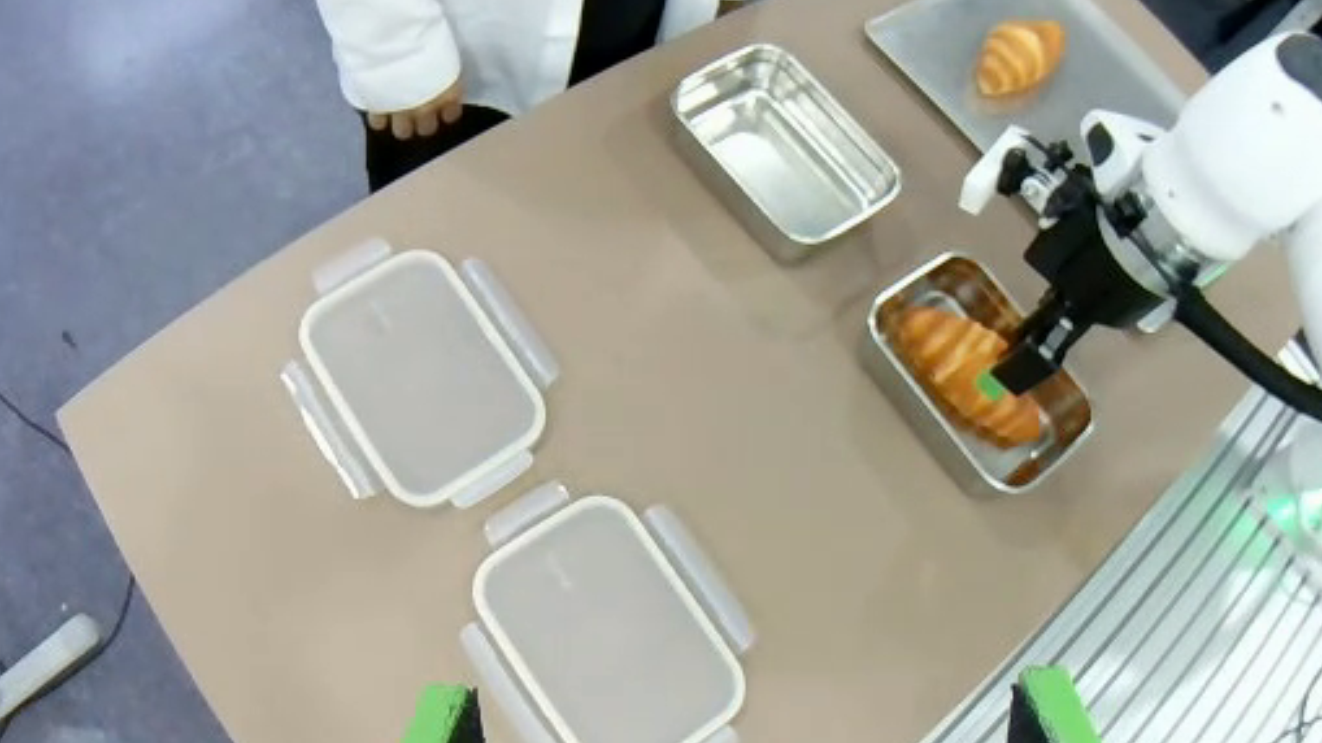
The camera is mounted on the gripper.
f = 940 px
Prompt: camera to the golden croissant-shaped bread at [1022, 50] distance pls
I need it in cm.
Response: 85.8 cm

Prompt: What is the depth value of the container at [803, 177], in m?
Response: 0.797 m

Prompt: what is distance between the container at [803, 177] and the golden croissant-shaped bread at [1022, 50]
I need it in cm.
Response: 28.2 cm

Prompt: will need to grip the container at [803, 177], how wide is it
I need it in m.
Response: 0.185 m

